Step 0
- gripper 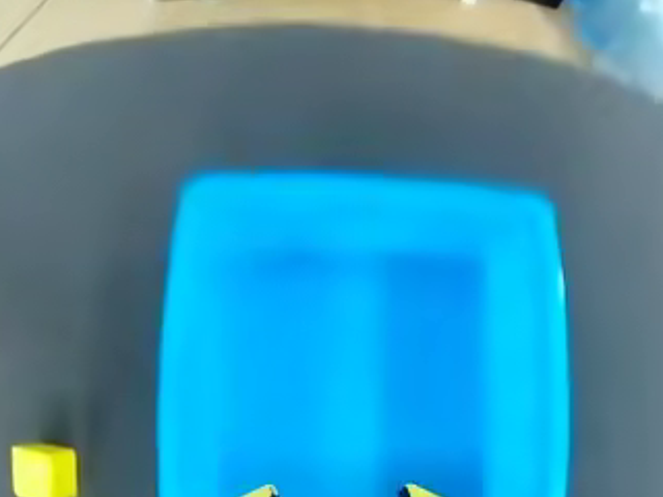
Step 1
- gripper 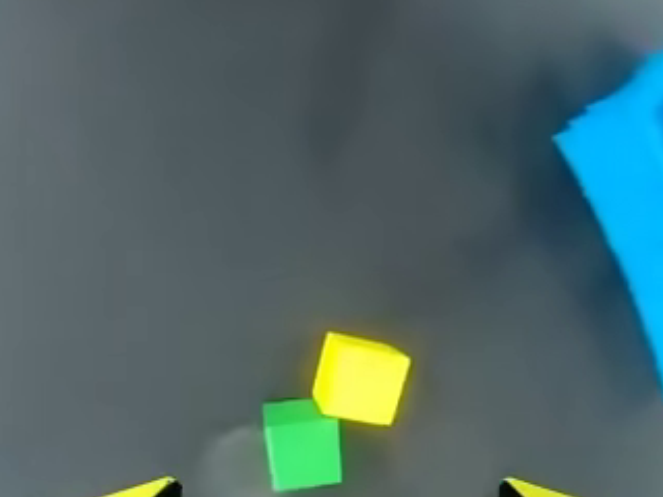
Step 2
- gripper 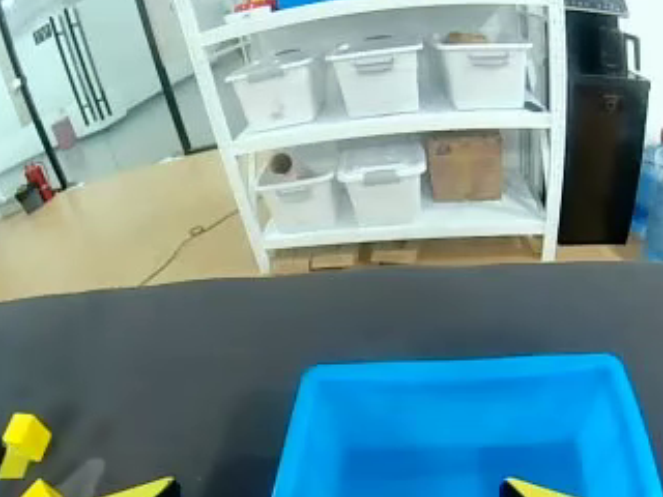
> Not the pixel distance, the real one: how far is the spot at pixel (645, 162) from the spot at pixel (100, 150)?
around 3.887 m
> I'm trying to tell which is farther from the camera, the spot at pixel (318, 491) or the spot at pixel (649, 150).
the spot at pixel (649, 150)
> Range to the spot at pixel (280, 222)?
around 1.643 m
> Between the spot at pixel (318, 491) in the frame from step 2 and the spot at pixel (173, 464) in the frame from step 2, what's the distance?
around 0.131 m
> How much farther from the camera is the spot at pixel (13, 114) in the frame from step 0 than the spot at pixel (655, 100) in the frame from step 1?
0.144 m
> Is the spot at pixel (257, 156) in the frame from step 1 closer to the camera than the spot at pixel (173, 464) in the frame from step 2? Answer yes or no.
yes
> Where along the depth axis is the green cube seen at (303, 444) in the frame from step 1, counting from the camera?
around 0.160 m
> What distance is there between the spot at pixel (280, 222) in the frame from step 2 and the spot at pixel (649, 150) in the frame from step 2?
around 1.443 m
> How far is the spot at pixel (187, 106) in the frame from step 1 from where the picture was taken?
around 0.185 m
